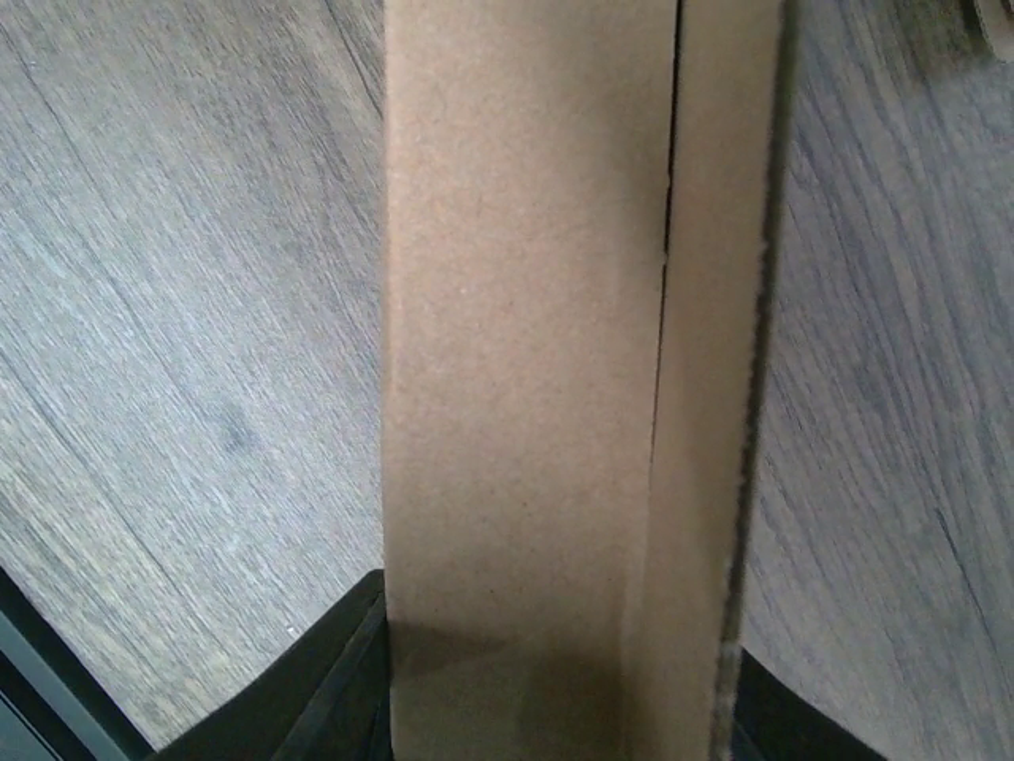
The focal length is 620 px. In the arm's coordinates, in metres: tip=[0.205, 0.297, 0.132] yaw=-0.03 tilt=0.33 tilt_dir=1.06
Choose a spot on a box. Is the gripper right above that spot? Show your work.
Box: at (582, 146)
Where the gripper would land: (514, 603)
Offset right in the image ≈ 0.005 m
Offset up in the image ≈ 0.064 m
Image right, in the arm's axes = (cos(yaw), sin(yaw)) = (cos(-0.03), sin(-0.03)) = (1.000, -0.030)
Image up, in the arm's axes = (-sin(yaw), cos(yaw)) = (0.030, 1.000)
Move = offset right * image right + offset up * image up = 0.005 * (1.000, -0.030) + 0.064 * (0.030, 1.000) = (0.007, 0.064) m
Target = tip + move = (0.205, 0.297) + (0.007, 0.064) = (0.212, 0.361) m
Distance to move = sqrt(0.007^2 + 0.064^2) = 0.064 m
Lined up (within 0.02 m)? 0.064 >= 0.02, so no
